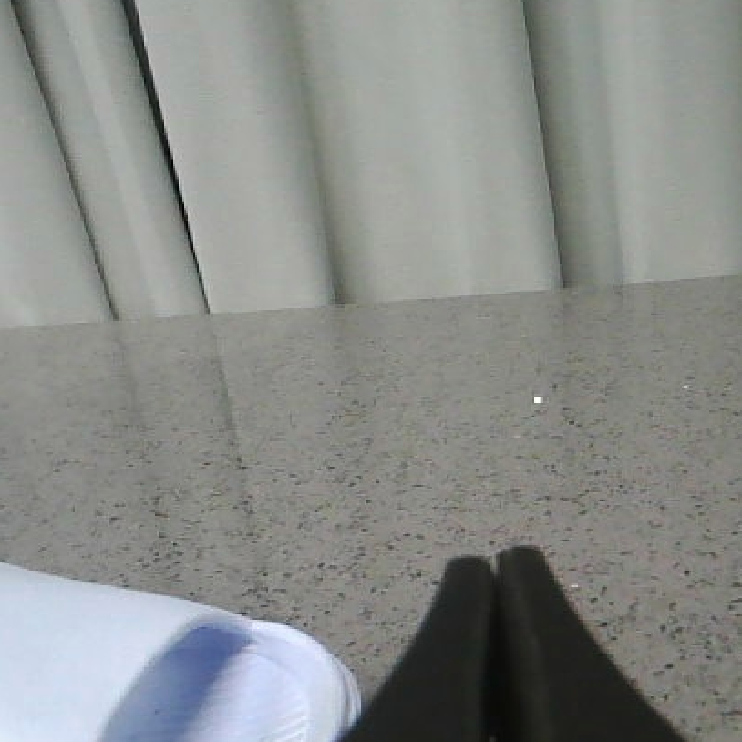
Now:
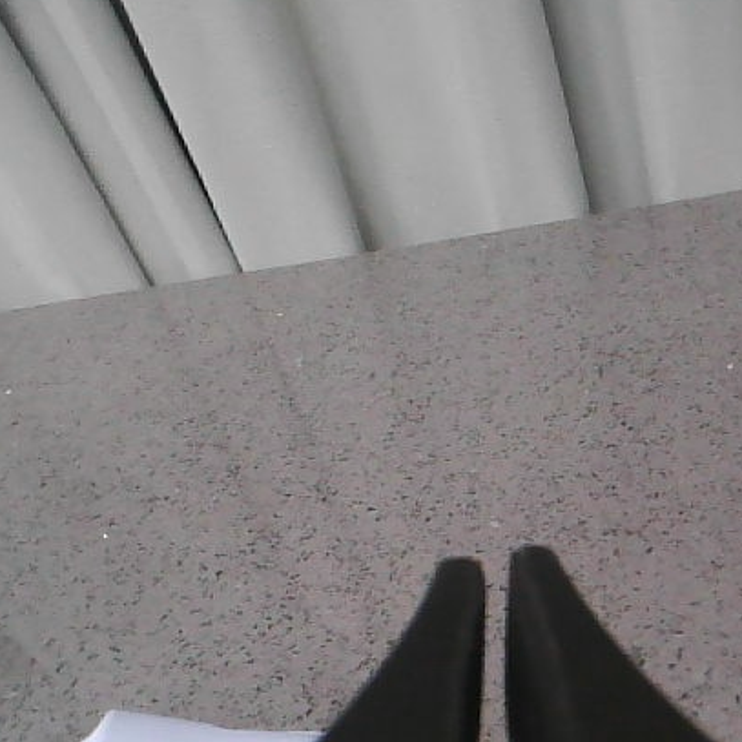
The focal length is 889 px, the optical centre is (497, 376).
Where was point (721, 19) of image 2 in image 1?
[697, 110]
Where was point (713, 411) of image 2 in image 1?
[665, 416]
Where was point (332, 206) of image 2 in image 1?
[310, 256]
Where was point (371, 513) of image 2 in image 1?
[291, 478]
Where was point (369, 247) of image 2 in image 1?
[341, 301]
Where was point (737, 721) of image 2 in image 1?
[659, 645]
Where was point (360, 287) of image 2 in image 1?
[324, 326]
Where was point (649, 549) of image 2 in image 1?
[583, 512]
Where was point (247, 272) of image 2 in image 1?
[214, 313]
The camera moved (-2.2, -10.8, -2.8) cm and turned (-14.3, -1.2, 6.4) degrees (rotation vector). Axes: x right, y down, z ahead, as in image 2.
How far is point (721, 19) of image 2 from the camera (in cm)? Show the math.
Same point in image 1: (697, 110)
Lens distortion: small
Without the rotation = (697, 110) rotated by (14.3, 1.2, -6.4) degrees = (694, -185)
Disparity in y = -185 - 19 = -204 px
Pixels from centre = -185 - 376 = -561 px
Depth = (focal length · move down - pixels from centre · move ahead) / disparity = (889 · (-10.8) - (-561) · (-2.8)) / (-204) = (-9601.2 - 1570.8) / (-204) = -11172 / (-204) = 54.8 cm
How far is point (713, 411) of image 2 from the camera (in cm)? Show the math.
Same point in image 1: (665, 416)
Lens distortion: small
Without the rotation = (665, 416) rotated by (14.3, 1.2, -6.4) degrees = (679, 171)
Disparity in y = 171 - 411 = -240 px
Pixels from centre = 171 - 376 = -205 px
Depth = (focal length · move down - pixels from centre · move ahead) / disparity = (889 · (-10.8) - (-205) · (-2.8)) / (-240) = (-9601.2 - 574) / (-240) = -10175.2 / (-240) = 42.4 cm
